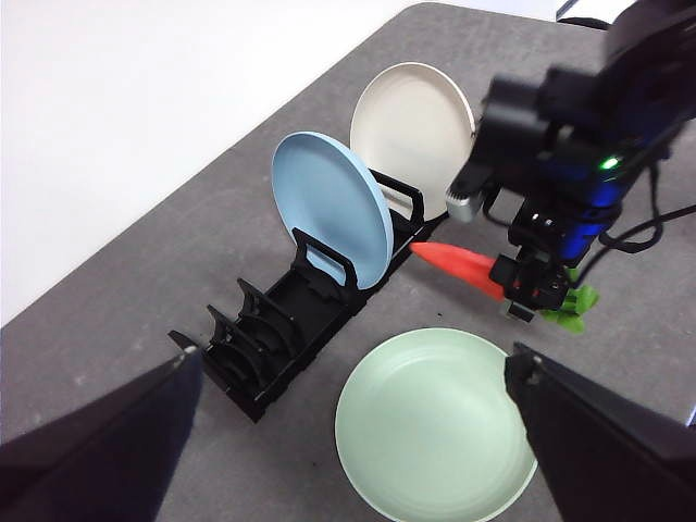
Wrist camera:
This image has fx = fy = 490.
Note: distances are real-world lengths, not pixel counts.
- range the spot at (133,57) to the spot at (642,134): 69cm
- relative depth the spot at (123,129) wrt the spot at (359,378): 22cm
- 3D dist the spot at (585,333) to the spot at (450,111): 30cm
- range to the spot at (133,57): 72cm
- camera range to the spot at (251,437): 55cm
